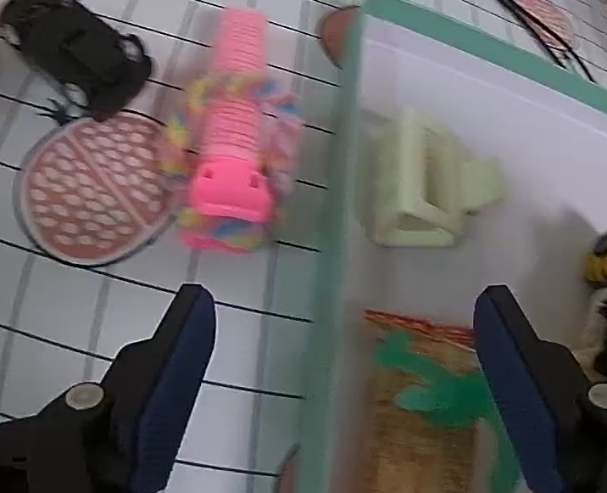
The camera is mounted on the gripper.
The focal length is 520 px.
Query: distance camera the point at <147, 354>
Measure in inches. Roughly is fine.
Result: 3 inches.
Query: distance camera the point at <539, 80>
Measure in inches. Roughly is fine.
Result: 11 inches.
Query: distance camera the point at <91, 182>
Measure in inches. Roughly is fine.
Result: 7 inches.
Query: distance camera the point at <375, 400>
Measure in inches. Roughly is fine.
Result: 7 inches.
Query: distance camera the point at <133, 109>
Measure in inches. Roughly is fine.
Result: 8 inches.
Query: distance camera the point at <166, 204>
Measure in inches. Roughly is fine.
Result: 8 inches.
